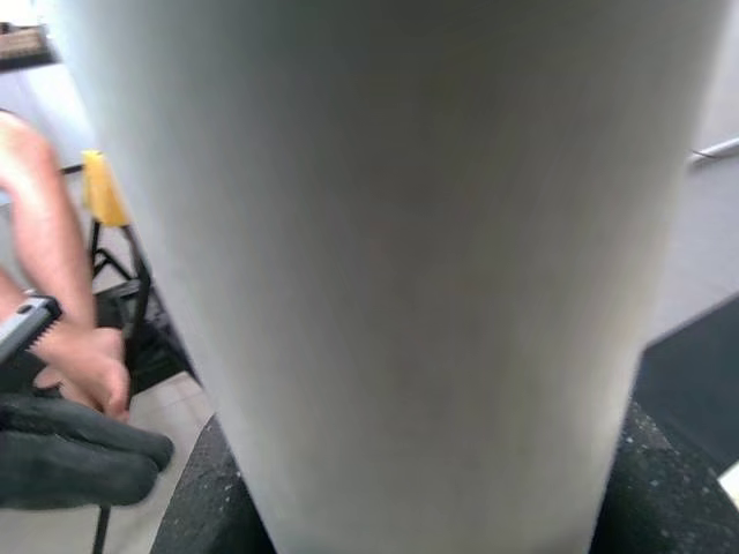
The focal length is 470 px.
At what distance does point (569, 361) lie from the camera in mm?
50

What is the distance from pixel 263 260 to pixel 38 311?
19.2cm

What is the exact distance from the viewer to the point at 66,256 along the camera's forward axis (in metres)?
0.80

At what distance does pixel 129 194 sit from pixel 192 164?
0.44 inches

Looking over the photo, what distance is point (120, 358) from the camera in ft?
2.58

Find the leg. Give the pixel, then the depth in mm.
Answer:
[381, 253], 42 mm

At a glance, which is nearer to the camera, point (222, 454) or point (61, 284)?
point (222, 454)

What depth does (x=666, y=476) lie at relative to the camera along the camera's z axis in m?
0.06

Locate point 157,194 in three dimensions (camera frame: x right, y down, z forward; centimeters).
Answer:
(-2.0, -0.7, 4.5)

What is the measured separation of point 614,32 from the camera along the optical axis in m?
0.04

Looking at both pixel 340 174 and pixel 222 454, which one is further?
pixel 222 454

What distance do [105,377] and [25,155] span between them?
41.8 cm

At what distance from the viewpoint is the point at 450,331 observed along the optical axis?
4.5cm

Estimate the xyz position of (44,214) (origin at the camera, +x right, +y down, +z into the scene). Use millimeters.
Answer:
(-556, -94, 804)

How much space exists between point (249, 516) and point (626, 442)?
53mm

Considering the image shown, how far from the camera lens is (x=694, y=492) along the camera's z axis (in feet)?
0.19

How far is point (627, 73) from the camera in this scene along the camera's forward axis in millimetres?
38

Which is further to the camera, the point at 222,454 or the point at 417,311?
the point at 222,454
